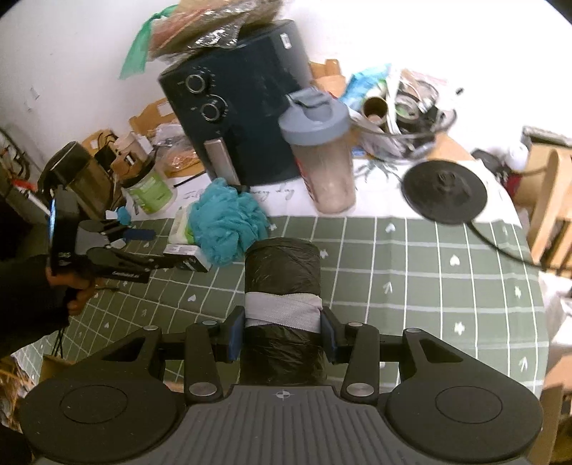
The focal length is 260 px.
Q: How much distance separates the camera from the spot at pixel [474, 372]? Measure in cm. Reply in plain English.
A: 5.5 cm or so.
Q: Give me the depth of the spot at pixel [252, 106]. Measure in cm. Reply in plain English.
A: The spot at pixel [252, 106] sits about 37.4 cm away.
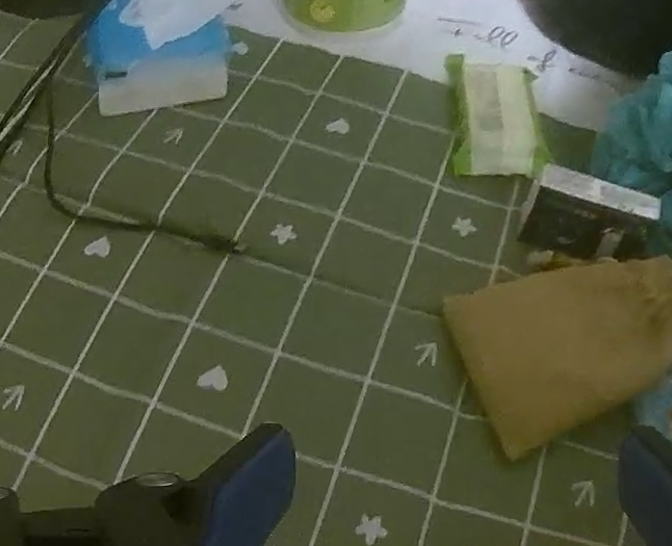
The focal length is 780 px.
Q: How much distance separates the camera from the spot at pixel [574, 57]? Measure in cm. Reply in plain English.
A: 56.6 cm or so.
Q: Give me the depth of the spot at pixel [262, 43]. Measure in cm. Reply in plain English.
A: The spot at pixel [262, 43] sits about 54.5 cm away.
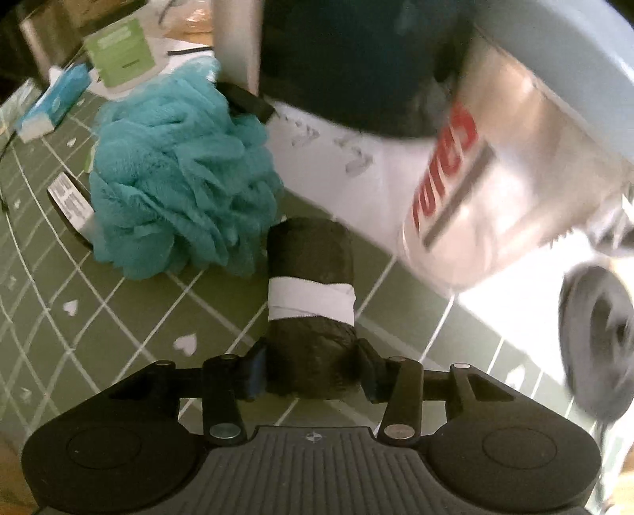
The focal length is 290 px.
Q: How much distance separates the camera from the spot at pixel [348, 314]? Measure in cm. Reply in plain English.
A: 13.2 cm or so.
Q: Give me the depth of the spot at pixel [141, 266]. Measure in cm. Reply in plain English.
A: The spot at pixel [141, 266] sits about 13.7 cm away.
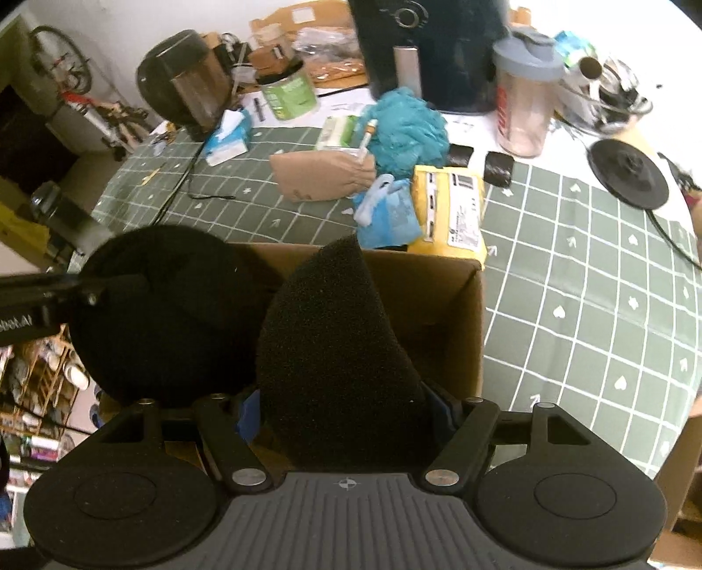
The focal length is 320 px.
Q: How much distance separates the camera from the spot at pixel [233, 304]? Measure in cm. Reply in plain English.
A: 18.5 cm or so.
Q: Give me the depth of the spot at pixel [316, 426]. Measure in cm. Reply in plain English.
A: The spot at pixel [316, 426] sits about 11.7 cm away.
